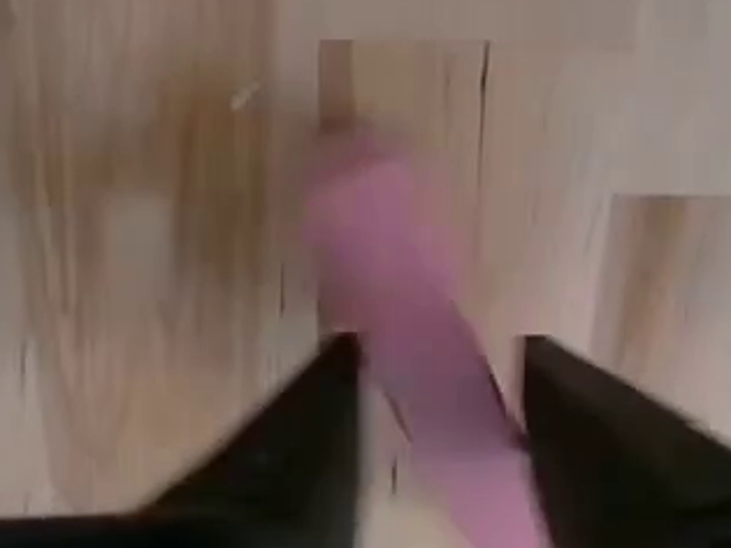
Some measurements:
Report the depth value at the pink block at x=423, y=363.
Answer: 110 mm
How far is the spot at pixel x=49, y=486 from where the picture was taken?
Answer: 130 mm
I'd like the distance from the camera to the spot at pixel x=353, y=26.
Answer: 104 mm
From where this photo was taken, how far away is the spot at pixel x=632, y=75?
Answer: 111 mm
